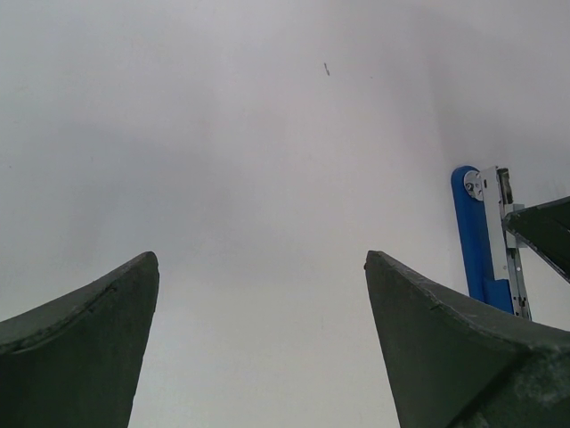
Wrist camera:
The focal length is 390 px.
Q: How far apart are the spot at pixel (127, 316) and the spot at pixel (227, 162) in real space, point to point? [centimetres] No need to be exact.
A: Approx. 17 centimetres
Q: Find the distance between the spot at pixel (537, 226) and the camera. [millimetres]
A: Approx. 276 millimetres
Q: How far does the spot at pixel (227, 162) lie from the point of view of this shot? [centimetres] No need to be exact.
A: Approx. 27 centimetres
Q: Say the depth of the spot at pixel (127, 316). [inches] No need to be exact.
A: Approx. 4 inches
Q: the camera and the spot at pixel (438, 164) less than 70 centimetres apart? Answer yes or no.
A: Yes
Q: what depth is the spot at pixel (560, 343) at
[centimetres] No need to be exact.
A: Approx. 6 centimetres
